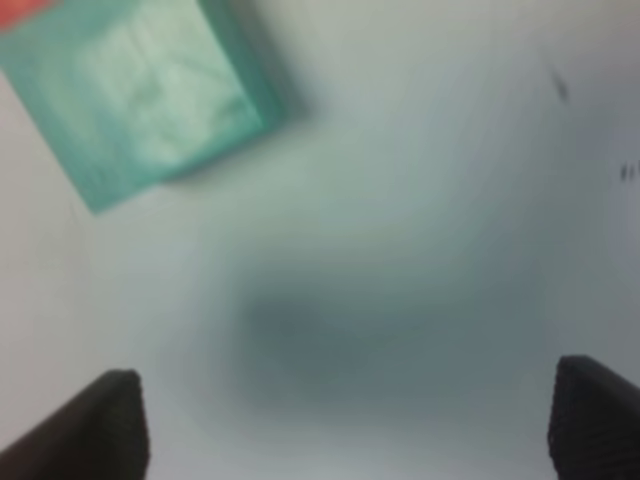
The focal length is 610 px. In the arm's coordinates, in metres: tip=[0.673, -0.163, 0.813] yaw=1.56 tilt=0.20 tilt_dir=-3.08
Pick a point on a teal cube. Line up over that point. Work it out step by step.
Teal cube: at (140, 89)
Where the gripper would land: (330, 339)
Error right in the picture ~ -0.041 m
Error up in the picture ~ 0.059 m
Picture right, in the arm's axes = (cos(yaw), sin(yaw)) = (cos(1.56), sin(1.56)) = (0.011, 1.000)
Picture up, in the arm's axes = (-sin(yaw), cos(yaw)) = (-1.000, 0.011)
Move = error right * picture right + error up * picture up = -0.041 * (0.011, 1.000) + 0.059 * (-1.000, 0.011) = (-0.059, -0.040) m
Target = tip + move = (0.673, -0.163) + (-0.059, -0.040) = (0.614, -0.203) m
Distance to move = sqrt((-0.059)**2 + (-0.040)**2) = 0.071 m
Lined up to begin with (within 0.02 m)? 0.071 >= 0.02, so no
